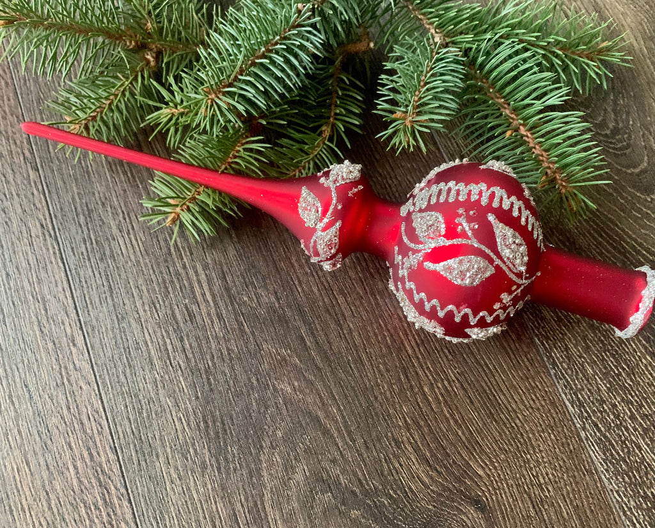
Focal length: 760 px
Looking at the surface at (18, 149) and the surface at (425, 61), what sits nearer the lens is the surface at (425, 61).
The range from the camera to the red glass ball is 32.4 centimeters.
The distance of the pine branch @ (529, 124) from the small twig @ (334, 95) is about 9.8 centimeters.
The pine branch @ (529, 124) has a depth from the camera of 35.4 centimeters.
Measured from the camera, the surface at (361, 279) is 40.8 centimeters away.
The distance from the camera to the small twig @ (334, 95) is 38.5 centimeters.
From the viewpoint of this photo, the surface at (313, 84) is 37.8 centimeters away.
